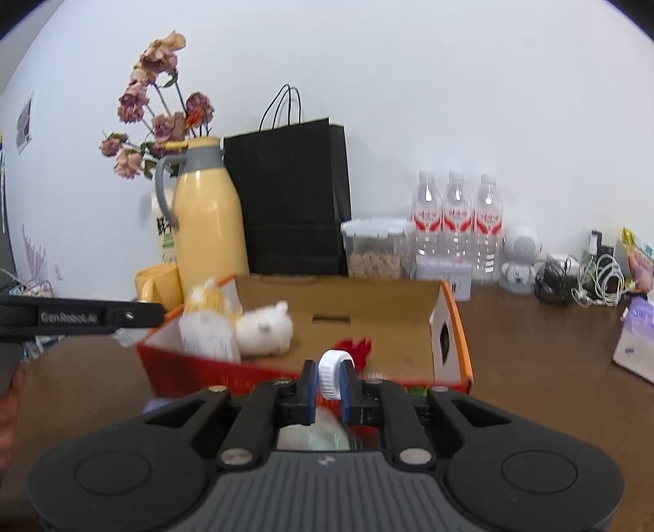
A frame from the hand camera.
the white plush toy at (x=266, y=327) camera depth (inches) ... 13.5
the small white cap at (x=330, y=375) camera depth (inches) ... 5.5
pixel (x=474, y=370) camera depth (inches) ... 12.7
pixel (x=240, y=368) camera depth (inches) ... 9.6
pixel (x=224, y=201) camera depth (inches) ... 19.6
